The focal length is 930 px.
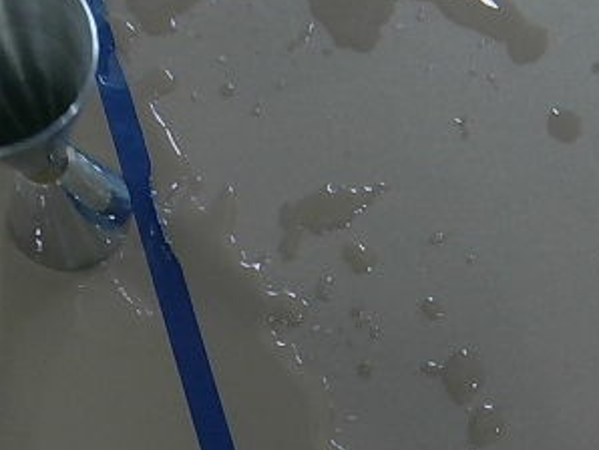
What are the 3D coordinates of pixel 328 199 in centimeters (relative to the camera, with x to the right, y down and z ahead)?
(1.0, -0.8, 31.8)

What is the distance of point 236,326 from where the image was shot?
303 millimetres

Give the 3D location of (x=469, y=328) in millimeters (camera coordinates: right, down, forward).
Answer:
(55, 34, 310)

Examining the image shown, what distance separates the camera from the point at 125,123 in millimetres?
319

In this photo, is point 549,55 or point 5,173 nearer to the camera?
point 5,173

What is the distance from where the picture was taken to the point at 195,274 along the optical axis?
1.007 feet

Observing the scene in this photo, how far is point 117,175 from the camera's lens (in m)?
0.313

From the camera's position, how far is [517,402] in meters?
0.304

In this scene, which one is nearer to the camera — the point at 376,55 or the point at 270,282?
the point at 270,282

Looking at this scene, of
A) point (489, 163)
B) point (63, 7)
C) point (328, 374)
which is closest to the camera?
point (63, 7)

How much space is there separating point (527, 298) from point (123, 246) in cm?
13.3

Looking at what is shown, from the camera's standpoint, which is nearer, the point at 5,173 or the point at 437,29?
the point at 5,173

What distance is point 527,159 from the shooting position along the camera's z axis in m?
0.328

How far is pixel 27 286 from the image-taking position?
0.987 ft

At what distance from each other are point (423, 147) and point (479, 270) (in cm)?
4.6

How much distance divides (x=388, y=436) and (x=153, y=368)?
78 millimetres

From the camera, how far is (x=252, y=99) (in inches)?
12.82

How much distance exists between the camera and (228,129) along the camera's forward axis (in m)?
0.322

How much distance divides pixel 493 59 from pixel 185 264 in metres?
0.129

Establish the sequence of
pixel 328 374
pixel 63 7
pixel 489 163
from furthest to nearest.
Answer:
pixel 489 163 > pixel 328 374 > pixel 63 7

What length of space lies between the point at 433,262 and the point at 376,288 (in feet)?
0.068

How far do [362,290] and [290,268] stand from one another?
0.025m

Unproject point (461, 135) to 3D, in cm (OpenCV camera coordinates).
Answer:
(5.4, -3.0, 32.8)
